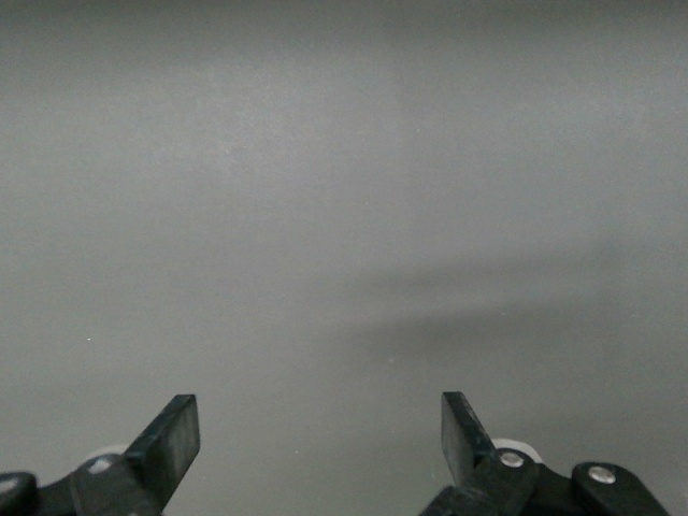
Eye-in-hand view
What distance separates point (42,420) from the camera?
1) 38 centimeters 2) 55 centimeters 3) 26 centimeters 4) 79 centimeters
2
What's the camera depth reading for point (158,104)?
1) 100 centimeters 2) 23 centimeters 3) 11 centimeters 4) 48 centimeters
4
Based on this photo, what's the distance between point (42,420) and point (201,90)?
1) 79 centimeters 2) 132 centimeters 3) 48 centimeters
3
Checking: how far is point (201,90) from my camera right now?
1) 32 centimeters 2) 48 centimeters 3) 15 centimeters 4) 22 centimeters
2
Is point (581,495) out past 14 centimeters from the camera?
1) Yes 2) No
2
